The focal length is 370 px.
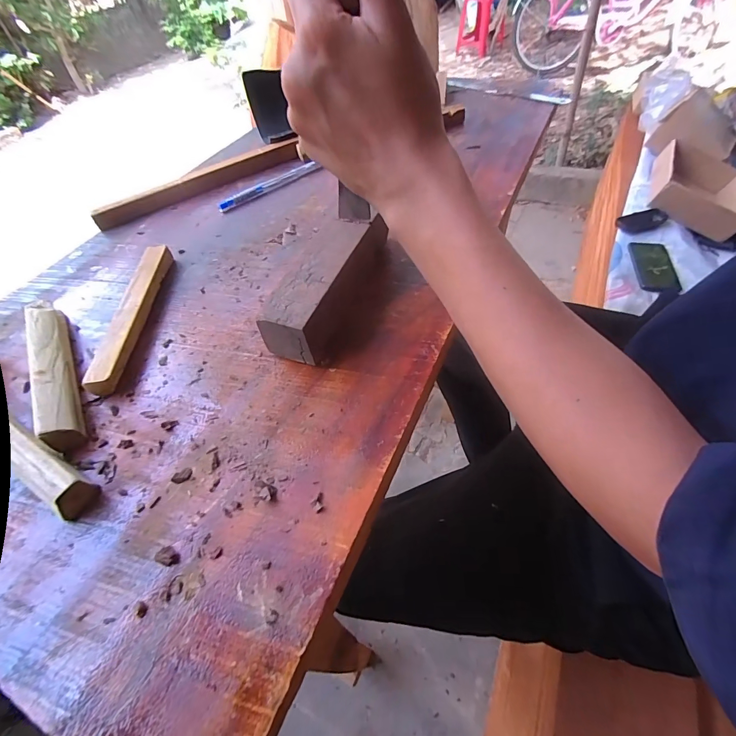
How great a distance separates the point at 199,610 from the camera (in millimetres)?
170

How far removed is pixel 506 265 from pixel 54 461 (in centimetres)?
27.4

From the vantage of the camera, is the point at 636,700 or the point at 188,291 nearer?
the point at 188,291

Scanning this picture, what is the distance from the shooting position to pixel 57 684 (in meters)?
0.159

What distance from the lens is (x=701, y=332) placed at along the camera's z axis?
28.7 cm

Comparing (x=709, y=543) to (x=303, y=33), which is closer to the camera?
(x=709, y=543)

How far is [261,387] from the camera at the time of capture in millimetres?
246

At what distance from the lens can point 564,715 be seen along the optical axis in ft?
1.393

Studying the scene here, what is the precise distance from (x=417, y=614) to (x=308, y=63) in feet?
1.603

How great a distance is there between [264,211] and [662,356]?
0.396 meters

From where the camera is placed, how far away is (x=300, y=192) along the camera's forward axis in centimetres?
40.6

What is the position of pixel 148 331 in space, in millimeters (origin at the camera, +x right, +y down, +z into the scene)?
(-173, -29, 291)

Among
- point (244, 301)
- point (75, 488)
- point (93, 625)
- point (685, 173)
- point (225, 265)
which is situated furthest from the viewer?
point (685, 173)

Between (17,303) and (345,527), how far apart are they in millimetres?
374

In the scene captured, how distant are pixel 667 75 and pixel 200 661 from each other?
6.262 ft

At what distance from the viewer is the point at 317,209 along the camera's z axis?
381mm

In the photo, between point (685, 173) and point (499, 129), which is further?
point (685, 173)

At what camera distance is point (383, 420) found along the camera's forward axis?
0.222 meters

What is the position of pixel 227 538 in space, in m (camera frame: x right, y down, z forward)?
(-0.072, 0.087, 0.189)

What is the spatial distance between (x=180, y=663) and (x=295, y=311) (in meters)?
0.180

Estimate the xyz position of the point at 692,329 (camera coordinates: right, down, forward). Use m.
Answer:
(0.256, -0.031, 0.291)

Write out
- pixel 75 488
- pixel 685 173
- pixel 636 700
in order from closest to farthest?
pixel 75 488
pixel 636 700
pixel 685 173

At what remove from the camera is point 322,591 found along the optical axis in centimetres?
17.0
